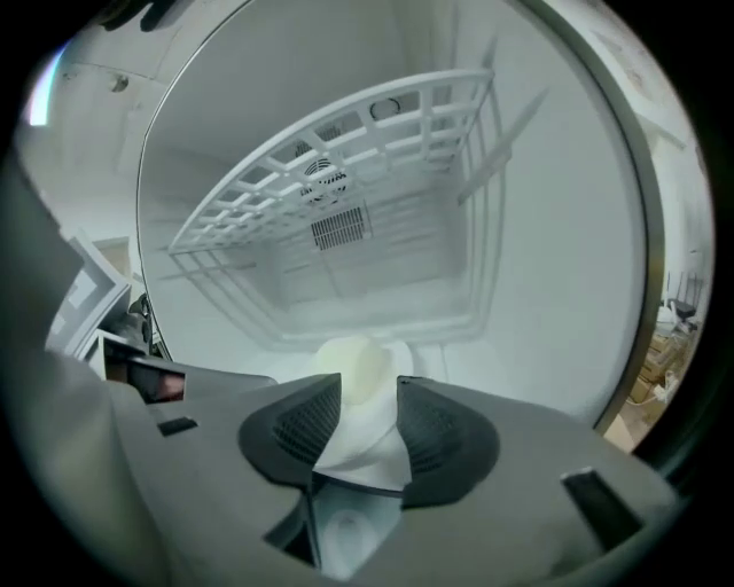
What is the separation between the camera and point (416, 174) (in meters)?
0.201

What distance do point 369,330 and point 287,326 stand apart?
0.171m

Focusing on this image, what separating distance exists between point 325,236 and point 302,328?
0.177 metres

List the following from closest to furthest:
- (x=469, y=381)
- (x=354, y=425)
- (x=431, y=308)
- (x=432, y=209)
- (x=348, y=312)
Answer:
(x=354, y=425) → (x=469, y=381) → (x=432, y=209) → (x=431, y=308) → (x=348, y=312)

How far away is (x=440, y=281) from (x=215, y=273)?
0.338 m

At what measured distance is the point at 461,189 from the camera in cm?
15.6

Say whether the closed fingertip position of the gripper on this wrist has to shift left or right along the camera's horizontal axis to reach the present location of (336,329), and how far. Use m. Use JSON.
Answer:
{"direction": "left", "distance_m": 0.048}

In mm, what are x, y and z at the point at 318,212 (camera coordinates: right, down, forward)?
(-78, -123, 252)

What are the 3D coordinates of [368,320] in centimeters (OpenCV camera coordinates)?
(0.1, 4.7, 27.6)

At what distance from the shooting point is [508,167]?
0.070m

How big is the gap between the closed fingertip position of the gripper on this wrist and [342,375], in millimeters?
40

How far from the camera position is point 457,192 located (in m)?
0.171

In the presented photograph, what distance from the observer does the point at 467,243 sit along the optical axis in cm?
18.7

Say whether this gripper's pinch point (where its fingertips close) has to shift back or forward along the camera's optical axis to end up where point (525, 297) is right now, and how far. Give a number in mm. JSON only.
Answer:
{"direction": "back", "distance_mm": 18}

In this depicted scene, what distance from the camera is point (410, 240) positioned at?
0.757 feet

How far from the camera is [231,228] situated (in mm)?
174

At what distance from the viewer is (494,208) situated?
103 millimetres

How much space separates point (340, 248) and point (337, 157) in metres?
0.160

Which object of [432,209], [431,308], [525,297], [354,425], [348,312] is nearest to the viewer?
[525,297]

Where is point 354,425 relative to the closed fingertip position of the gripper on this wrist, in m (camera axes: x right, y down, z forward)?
(-0.003, 0.048, 0.004)

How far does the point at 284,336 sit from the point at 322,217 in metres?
0.236

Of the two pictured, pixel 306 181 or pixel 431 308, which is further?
pixel 431 308

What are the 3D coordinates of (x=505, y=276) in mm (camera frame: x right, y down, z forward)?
(105, -11, 112)

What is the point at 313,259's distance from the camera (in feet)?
0.916

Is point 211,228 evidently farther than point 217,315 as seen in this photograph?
No

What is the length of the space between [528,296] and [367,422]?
0.456 ft
